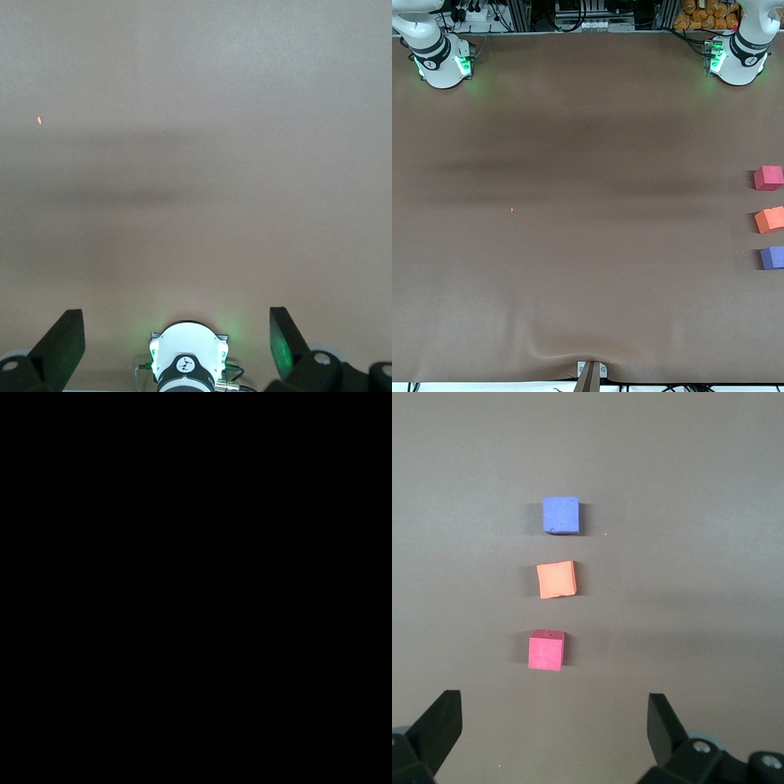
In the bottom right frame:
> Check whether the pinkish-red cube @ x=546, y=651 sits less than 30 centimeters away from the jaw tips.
no
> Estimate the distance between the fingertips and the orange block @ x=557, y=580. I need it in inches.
The Euclidean distance from the gripper fingertips to the orange block @ x=557, y=580 is 16 inches.
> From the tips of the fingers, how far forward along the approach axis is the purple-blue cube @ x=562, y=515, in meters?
The gripper's remaining advance to be level with the purple-blue cube @ x=562, y=515 is 0.40 meters.
